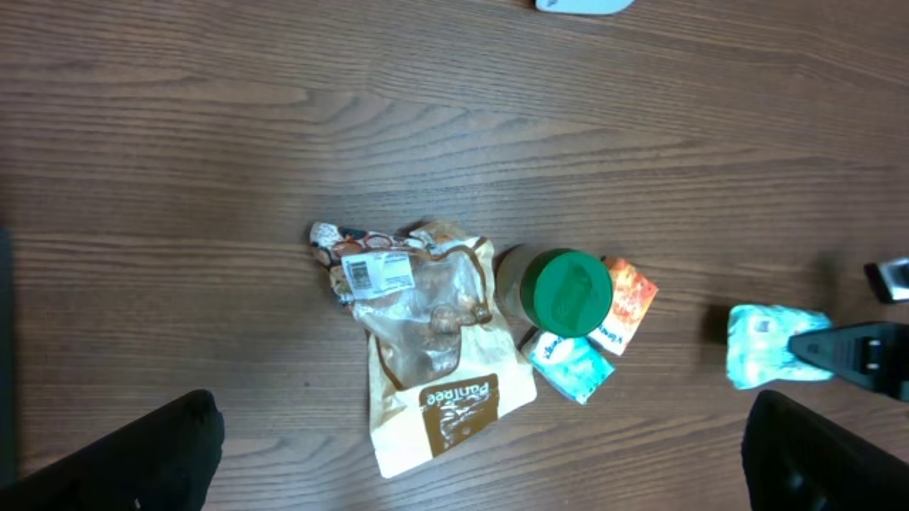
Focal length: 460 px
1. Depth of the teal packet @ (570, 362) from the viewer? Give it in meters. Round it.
0.41 meters
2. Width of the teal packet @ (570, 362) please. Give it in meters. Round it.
0.05 meters
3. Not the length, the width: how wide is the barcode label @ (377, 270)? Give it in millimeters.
47 millimeters
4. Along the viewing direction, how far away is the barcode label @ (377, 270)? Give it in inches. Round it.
14 inches
